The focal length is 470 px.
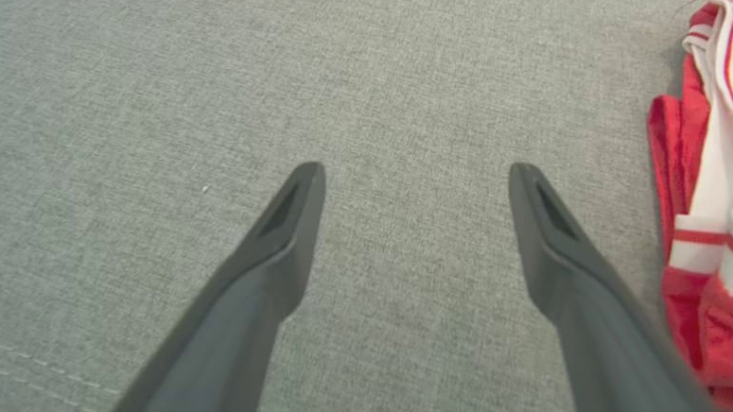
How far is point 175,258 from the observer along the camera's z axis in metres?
0.158

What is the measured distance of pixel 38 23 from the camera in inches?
8.29

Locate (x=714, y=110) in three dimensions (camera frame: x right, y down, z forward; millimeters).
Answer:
(124, -34, 152)

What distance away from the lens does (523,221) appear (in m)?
0.090

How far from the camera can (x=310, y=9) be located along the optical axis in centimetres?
21.5

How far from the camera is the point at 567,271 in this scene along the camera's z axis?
0.074m

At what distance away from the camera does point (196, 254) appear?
0.158 m

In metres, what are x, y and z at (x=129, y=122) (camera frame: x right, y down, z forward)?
(-0.091, -0.033, 0.181)

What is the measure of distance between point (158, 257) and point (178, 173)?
0.031m

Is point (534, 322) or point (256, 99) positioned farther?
point (256, 99)

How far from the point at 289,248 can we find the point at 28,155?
0.482ft

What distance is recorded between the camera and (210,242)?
160 millimetres

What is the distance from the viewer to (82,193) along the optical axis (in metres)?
0.168

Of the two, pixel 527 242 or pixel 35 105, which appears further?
pixel 35 105

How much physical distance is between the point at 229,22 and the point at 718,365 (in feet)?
0.725

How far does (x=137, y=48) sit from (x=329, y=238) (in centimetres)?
12.6

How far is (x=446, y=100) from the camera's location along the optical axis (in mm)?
186

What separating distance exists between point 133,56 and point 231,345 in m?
0.173

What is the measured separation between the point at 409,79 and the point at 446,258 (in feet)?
0.263

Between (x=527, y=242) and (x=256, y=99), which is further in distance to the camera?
(x=256, y=99)

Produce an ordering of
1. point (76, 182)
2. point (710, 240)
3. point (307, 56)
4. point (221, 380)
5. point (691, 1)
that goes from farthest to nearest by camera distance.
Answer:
point (691, 1)
point (307, 56)
point (76, 182)
point (710, 240)
point (221, 380)

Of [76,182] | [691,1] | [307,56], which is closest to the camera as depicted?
[76,182]

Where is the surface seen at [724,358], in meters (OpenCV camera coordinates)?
(0.093, 0.040, 0.116)
